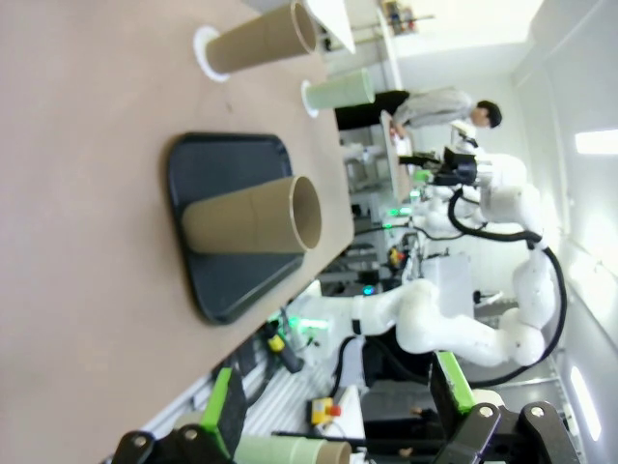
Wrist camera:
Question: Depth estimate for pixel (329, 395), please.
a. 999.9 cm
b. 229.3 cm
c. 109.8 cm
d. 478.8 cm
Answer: c

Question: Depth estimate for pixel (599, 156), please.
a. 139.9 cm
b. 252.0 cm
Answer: b

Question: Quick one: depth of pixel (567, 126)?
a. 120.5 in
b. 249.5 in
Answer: a

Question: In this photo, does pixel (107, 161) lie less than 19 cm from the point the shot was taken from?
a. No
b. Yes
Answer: a

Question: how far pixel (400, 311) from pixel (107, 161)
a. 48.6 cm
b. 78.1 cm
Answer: b

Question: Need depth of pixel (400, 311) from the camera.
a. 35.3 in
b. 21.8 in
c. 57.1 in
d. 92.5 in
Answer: a

